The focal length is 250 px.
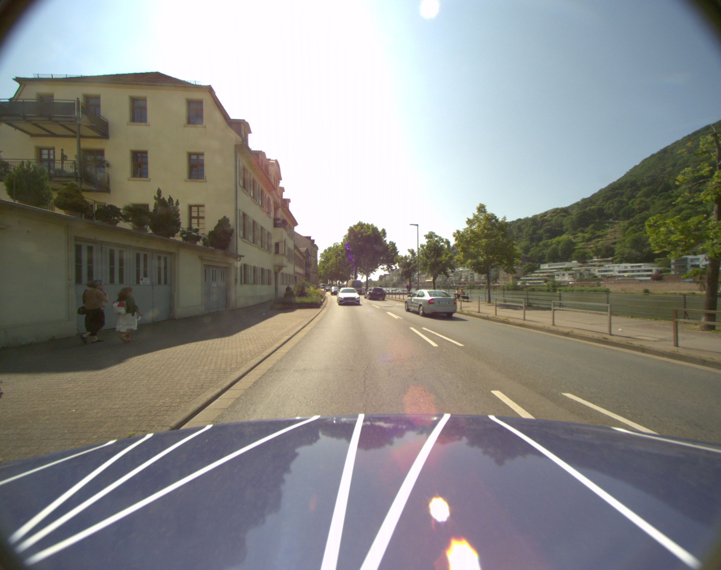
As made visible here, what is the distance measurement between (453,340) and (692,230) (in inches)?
326

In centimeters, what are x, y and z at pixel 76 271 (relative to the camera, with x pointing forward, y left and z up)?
(823, 926, 52)

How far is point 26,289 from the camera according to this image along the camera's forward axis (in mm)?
6778

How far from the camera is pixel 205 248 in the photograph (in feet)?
48.7

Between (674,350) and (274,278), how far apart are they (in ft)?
89.6

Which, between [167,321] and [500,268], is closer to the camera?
[167,321]

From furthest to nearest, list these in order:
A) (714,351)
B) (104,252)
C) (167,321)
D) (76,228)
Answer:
(167,321), (104,252), (76,228), (714,351)

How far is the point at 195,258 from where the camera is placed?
521 inches

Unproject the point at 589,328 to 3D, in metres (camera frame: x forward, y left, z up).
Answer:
(10.29, -9.25, -1.64)

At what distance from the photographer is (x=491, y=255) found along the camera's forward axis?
18114 mm

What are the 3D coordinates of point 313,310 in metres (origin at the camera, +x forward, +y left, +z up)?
(17.16, 3.29, -1.52)

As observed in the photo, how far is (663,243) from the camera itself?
8.66 metres

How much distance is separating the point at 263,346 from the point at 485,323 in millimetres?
10290

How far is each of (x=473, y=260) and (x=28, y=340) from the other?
21430mm

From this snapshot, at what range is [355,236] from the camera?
50834 mm

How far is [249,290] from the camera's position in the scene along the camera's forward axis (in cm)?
1954

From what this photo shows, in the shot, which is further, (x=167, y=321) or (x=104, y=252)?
(x=167, y=321)

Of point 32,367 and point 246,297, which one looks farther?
point 246,297

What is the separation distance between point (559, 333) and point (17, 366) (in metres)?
15.3

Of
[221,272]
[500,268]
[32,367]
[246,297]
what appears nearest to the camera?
[32,367]

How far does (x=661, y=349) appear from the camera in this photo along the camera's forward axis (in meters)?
6.99

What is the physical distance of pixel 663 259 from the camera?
29.6 feet

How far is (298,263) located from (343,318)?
108 ft
